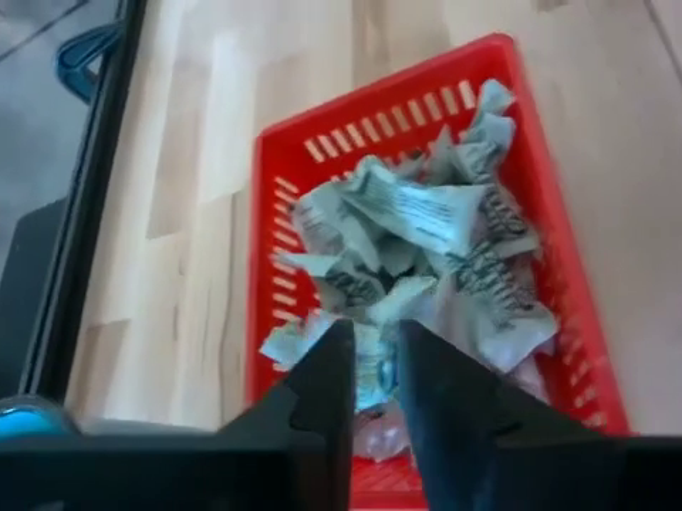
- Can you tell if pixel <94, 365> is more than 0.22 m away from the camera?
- Yep
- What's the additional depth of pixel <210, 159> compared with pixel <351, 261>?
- 0.141 m
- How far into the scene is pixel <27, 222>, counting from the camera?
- 2.159 m
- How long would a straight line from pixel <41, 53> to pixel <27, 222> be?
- 1.387 m
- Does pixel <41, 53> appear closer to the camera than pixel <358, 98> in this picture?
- Nope
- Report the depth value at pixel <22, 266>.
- 2.040 m
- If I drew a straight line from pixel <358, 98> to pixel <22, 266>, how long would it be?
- 2.355 m
